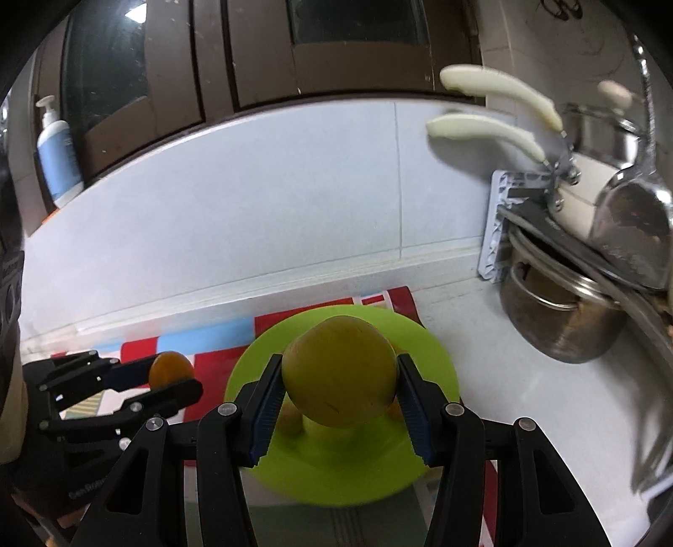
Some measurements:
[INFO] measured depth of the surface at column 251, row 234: 0.280 meters
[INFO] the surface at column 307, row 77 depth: 0.235 meters
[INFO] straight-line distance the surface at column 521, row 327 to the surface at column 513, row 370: 0.058 meters
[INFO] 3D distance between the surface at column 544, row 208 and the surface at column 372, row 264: 0.237 meters
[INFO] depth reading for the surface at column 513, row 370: 0.225 meters
